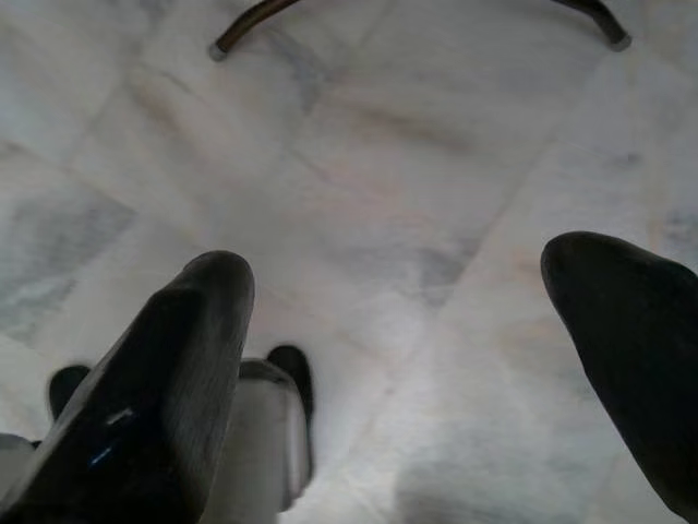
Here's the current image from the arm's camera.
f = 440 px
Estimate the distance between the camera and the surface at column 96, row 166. Estimated at 25.5 inches.
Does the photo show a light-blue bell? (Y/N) N
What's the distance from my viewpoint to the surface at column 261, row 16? It's roughly 23.0 inches from the lens.
